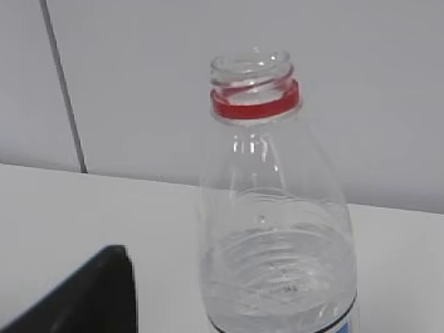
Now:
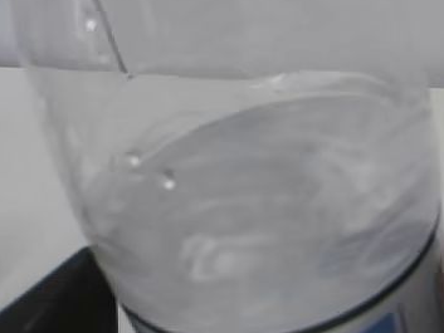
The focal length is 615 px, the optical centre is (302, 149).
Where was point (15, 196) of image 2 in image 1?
[17, 273]
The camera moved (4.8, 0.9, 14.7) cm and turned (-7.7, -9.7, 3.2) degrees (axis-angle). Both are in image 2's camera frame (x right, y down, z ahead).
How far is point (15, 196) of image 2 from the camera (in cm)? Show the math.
Same point in image 1: (17, 273)
Lens distortion: small
With the camera's turn undone = (17, 273) rotated by (7.7, 9.7, -3.2) degrees = (144, 196)
Parallax in x = 144 - 15 = 129 px
Pixels from centre = 144 - 302 = -158 px
Depth = (focal length * move right - pixels from centre * move ahead) / parallax = (615 * 4.8 - (-158) * 14.7) / 129 = (2952 - (-2322.6)) / 129 = 5274.6 / 129 = 40.9 cm
